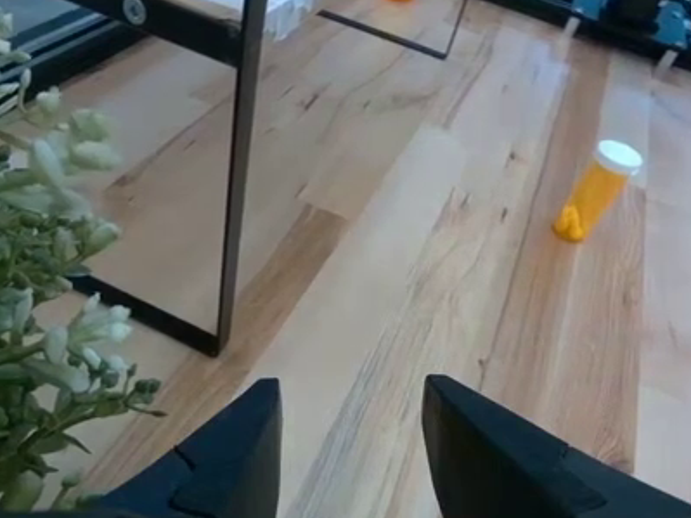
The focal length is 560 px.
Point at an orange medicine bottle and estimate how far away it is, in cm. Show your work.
Position in the image: (615, 163)
Edges: (572, 241), (625, 144)
Size in pixels = sqrt((625 - 572)**2 + (241 - 144)**2) = 111 px
True size ~ 6.6 cm
Distance = focal length * true size / size in pixels = 560 * 6.6 / 111 = 33.3 cm
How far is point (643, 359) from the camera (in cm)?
30.3
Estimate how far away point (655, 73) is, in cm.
59.2
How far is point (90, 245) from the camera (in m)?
0.115
